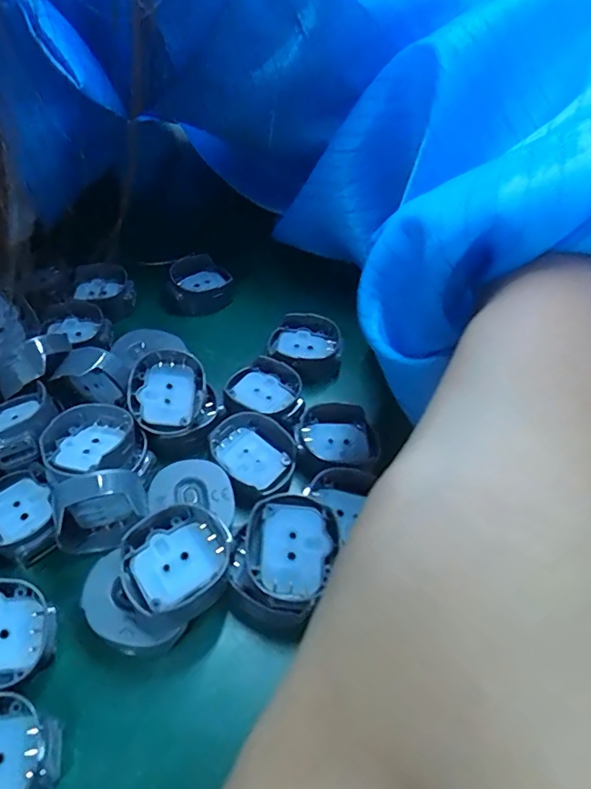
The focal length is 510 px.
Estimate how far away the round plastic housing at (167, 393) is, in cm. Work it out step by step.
Edges: (128, 406), (219, 407)
Real span ≈ 3.1 cm
Span in pixels = √((219 - 128)² + (407 - 406)²) = 91 px
Depth = focal length · real span / span in pixels = 510 · 3.1 / 91 = 17.4 cm
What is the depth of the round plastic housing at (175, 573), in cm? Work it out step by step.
Edges: (175, 505), (175, 625)
Real span ≈ 3.1 cm
Span in pixels = 625 - 505 = 120 px
Depth = focal length · real span / span in pixels = 510 · 3.1 / 120 = 13.2 cm
